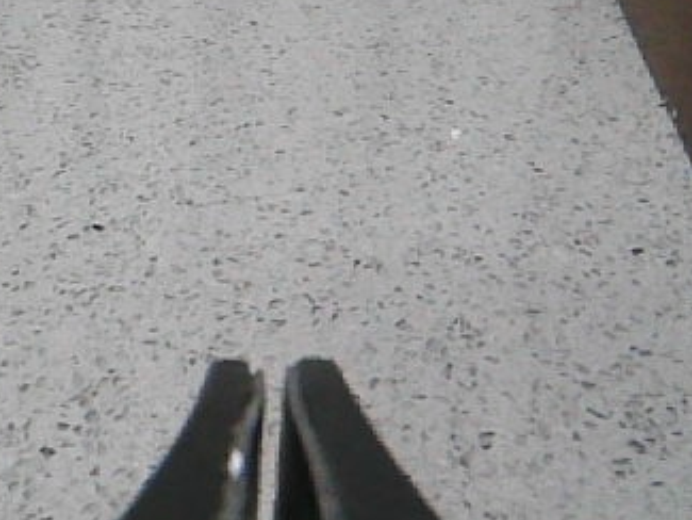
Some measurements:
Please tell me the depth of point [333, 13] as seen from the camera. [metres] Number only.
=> 0.348
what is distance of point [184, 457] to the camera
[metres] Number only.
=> 0.091
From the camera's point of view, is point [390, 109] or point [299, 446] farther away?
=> point [390, 109]
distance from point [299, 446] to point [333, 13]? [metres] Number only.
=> 0.272
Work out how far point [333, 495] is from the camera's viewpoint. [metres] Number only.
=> 0.086
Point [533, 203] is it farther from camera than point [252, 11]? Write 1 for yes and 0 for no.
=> 0
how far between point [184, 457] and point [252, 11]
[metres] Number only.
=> 0.275
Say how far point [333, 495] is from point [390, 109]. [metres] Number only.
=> 0.221
